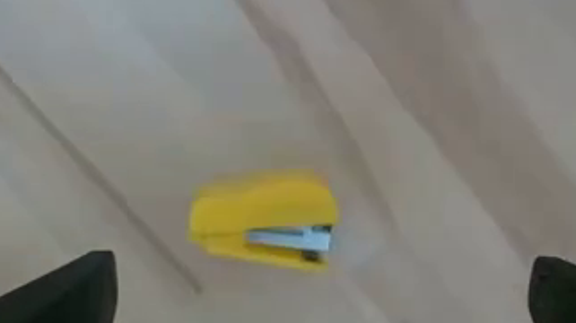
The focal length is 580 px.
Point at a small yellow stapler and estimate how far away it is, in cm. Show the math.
Position in the image: (262, 219)
Edge pixels: (191, 203), (334, 225)
Apparent size = √((334 − 191)² + (225 − 203)²) = 145 px
Physical size ≈ 3.9 cm
Depth = focal length × physical size / apparent size = 580 × 3.9 / 145 = 15.6 cm
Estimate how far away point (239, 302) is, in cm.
16.8
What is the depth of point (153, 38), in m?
0.151
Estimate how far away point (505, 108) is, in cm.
16.4
